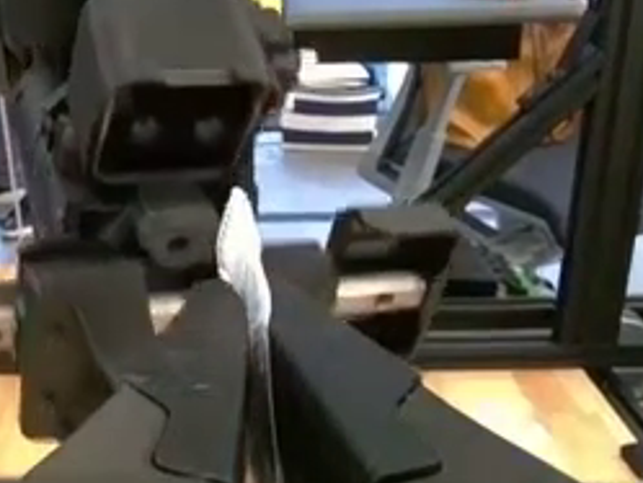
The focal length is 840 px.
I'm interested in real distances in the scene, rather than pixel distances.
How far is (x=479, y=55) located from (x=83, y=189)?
0.783 m

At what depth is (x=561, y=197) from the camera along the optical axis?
146.3 centimetres

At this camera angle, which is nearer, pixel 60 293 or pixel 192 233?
pixel 60 293

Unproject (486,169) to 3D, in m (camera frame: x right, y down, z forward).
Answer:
(0.107, -0.050, 0.597)

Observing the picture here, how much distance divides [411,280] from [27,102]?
0.145 m

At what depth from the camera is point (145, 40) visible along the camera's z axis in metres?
0.207

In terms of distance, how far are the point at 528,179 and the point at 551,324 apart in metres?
0.848

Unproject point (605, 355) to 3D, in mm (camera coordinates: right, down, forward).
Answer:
(199, 80, 667)

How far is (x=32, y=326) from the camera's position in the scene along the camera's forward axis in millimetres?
205

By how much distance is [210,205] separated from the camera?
0.246 m

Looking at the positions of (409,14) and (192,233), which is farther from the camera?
(409,14)

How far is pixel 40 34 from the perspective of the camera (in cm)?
25.7

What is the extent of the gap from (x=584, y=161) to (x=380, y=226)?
382 mm

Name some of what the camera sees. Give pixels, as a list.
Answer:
- clear bag (244, 254)

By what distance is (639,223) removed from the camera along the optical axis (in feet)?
2.046

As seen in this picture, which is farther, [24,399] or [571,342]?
[571,342]

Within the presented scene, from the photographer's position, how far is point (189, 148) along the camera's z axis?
23.2 cm

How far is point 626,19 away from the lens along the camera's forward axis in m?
0.564
